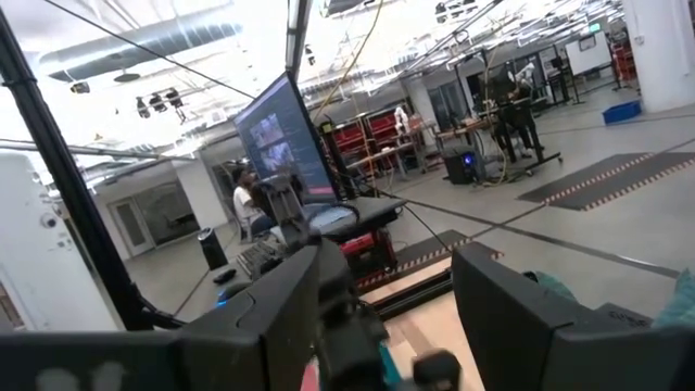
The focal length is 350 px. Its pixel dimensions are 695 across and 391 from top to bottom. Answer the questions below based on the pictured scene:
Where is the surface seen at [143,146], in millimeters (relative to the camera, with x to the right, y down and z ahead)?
(-2635, -683, 4508)

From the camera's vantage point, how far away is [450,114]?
516.7 centimetres

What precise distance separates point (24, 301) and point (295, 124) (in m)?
3.578

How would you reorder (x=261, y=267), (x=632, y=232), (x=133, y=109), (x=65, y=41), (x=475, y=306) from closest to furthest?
(x=475, y=306), (x=261, y=267), (x=632, y=232), (x=65, y=41), (x=133, y=109)

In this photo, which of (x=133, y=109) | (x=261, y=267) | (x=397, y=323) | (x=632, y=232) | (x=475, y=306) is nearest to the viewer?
(x=475, y=306)

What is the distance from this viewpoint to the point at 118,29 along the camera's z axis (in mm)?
3035

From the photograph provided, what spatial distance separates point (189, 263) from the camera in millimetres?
4459

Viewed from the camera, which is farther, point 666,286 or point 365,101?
point 365,101

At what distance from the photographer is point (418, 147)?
5.496 meters

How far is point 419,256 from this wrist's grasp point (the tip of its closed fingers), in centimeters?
326.9

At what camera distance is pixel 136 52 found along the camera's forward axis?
3.182 m

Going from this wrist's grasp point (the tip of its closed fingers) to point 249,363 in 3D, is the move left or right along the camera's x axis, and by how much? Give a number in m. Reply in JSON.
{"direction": "left", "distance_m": 0.027}

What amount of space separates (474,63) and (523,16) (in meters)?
0.898

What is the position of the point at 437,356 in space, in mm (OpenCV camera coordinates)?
(82, 146, 325)

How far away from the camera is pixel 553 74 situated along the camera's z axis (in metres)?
5.215

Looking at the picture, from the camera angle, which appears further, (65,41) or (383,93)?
(383,93)

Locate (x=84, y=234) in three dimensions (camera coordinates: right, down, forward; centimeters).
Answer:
(-49.8, 6.6, 65.7)

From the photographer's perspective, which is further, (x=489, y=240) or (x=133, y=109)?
(x=133, y=109)

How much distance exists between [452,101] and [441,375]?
17.674 feet

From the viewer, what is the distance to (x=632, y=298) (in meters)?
1.944

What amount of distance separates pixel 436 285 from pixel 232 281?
2.677 feet

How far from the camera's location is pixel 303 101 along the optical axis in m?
1.062

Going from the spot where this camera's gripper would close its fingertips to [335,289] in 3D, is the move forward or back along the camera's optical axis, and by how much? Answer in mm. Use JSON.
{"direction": "forward", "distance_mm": 230}

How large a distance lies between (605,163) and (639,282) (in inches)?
101.45

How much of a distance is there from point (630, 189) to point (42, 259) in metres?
5.602

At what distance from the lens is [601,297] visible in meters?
2.032

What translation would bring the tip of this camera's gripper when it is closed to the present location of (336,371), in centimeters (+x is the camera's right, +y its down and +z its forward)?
(-2.1, 13.8, 20.7)
